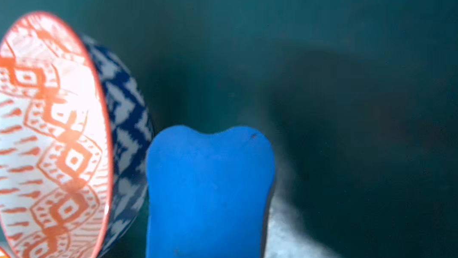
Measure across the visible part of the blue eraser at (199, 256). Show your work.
Real size ≈ 3.0 cm
Opposite edges: (146, 256), (261, 257)
Apparent size = √((261 - 146)² + (257 - 256)²) = 115 px
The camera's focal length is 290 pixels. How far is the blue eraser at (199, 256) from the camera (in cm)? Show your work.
Distance from the camera = focal length · real size / apparent size = 290 · 3.0 / 115 = 7.6 cm
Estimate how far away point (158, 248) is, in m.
0.07
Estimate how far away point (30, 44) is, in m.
0.15
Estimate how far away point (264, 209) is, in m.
0.07
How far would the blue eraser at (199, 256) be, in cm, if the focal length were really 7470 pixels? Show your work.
Distance from the camera = focal length · real size / apparent size = 7470 · 3.0 / 115 = 194.9 cm
